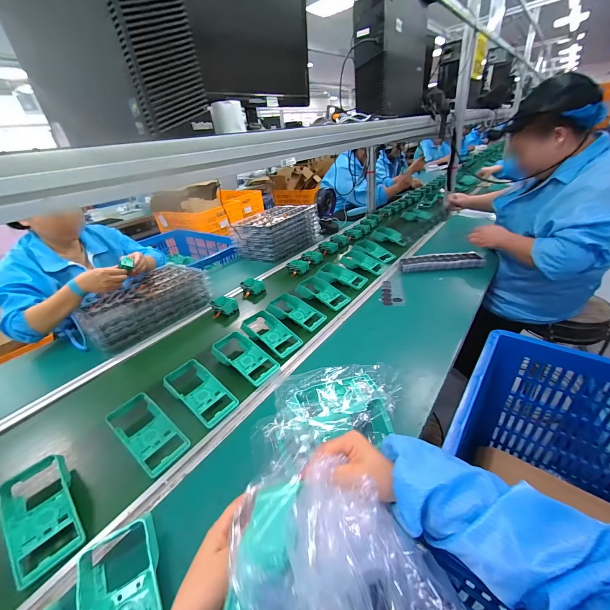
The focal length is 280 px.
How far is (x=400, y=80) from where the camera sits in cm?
114.8

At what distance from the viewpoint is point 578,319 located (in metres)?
1.311

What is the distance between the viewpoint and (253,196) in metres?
2.662

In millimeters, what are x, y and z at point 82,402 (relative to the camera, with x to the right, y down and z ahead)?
(-574, 250, 734)

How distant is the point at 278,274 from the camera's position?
1.212 meters

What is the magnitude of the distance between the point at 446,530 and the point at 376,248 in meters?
1.058

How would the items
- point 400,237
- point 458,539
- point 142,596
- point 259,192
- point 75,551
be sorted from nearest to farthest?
point 458,539 < point 142,596 < point 75,551 < point 400,237 < point 259,192

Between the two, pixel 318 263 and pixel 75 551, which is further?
pixel 318 263

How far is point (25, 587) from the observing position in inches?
15.09

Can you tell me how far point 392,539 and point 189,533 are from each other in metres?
0.331

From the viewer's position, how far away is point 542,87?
0.920 metres

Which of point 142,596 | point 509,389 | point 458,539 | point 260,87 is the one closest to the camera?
point 458,539

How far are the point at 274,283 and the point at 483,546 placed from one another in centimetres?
105.2

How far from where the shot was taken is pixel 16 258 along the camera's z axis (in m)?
0.878

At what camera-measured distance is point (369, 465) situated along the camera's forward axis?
31.9 centimetres

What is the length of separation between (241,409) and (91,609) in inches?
12.63

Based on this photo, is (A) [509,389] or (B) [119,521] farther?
(A) [509,389]

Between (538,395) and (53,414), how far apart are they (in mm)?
1161

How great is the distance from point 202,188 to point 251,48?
5.794 feet

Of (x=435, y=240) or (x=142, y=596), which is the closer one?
(x=142, y=596)

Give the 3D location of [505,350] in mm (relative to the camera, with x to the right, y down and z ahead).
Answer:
(458, 104, 650)

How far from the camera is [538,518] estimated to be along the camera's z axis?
0.296 m

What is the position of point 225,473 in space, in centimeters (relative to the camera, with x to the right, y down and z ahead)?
(-14.7, 31.1, 52.6)
